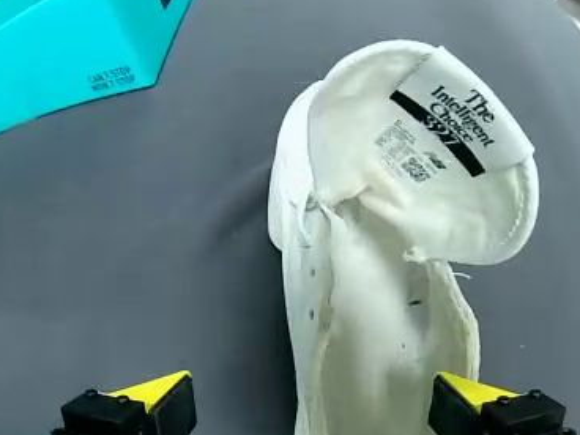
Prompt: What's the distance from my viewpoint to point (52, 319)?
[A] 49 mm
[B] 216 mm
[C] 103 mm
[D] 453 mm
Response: B

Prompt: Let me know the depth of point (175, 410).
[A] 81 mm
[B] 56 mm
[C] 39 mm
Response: A

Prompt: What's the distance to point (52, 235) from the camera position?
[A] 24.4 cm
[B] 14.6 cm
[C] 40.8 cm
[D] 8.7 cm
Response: A

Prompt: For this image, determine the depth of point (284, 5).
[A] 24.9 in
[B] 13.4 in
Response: B

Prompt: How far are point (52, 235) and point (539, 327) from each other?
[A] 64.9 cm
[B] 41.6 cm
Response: B

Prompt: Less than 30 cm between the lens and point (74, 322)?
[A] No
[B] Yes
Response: B

